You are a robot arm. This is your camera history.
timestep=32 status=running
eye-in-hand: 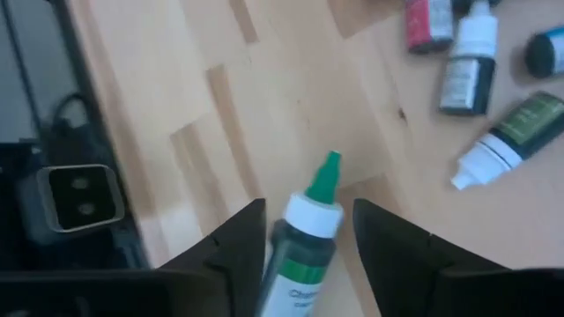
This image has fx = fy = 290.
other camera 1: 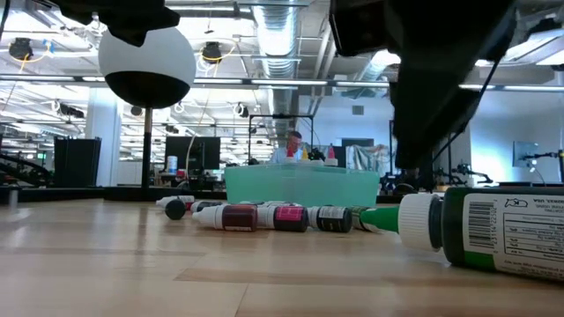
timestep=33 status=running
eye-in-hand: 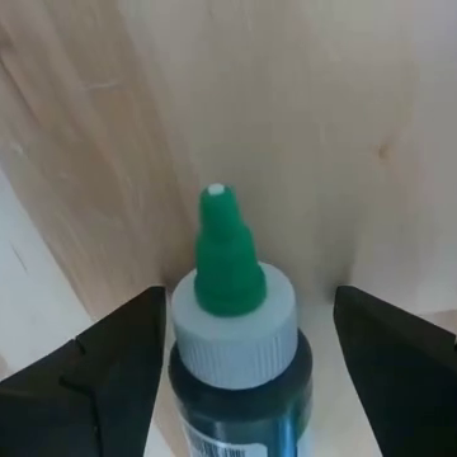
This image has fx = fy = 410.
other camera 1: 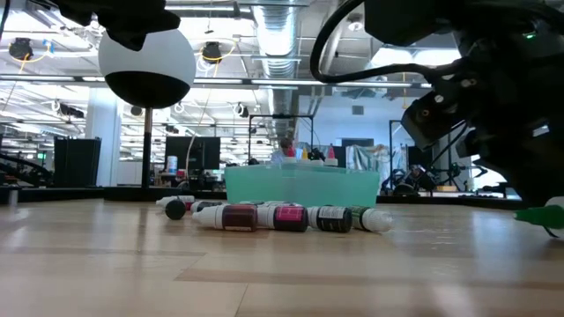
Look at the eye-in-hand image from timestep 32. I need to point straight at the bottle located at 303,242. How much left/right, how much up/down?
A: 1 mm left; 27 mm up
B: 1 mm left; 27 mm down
B

